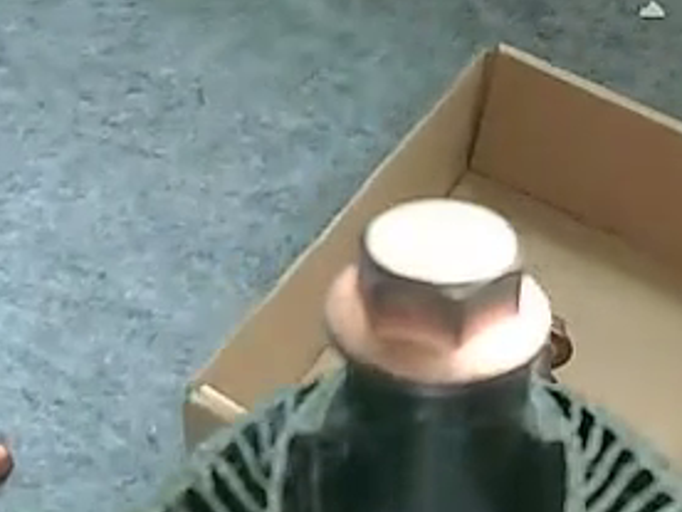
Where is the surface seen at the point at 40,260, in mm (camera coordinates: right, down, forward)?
(-85, 1, 336)

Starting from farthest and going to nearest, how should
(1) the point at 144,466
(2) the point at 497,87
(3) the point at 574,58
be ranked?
1. (3) the point at 574,58
2. (2) the point at 497,87
3. (1) the point at 144,466

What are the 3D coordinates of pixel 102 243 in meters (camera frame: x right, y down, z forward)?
(-0.069, -0.004, 0.341)

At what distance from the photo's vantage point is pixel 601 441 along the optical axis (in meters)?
0.109

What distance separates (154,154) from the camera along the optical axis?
365 millimetres

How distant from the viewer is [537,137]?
0.342 m

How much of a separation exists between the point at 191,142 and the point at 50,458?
0.117 meters

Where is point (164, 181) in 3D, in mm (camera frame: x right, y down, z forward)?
(-54, -23, 358)

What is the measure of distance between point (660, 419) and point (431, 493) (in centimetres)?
21.6

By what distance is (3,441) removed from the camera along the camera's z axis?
29.3cm

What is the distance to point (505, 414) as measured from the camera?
0.107 metres

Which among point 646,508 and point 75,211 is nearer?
point 646,508

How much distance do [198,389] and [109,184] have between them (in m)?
0.127

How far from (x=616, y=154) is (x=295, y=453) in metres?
0.241

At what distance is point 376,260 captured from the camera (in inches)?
4.08

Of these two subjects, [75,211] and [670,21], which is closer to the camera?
[75,211]

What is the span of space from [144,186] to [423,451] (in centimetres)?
26.1

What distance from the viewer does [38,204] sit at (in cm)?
35.0

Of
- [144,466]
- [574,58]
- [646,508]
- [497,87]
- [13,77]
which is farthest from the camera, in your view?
[574,58]

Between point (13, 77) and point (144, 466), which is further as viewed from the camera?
point (13, 77)

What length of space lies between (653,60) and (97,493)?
25.4 cm

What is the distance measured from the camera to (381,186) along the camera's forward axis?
0.996 feet

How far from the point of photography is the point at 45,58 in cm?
39.2
